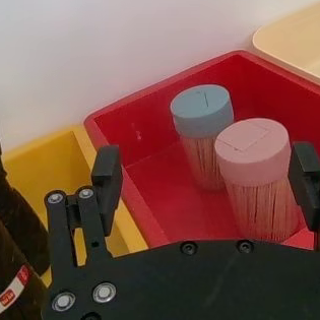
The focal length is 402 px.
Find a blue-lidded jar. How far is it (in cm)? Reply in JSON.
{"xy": [203, 119], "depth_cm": 30.6}
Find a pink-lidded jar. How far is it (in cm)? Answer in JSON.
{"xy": [253, 175], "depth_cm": 25.0}
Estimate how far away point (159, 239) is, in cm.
22.5
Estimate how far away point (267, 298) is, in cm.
9.8
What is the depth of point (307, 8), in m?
0.454
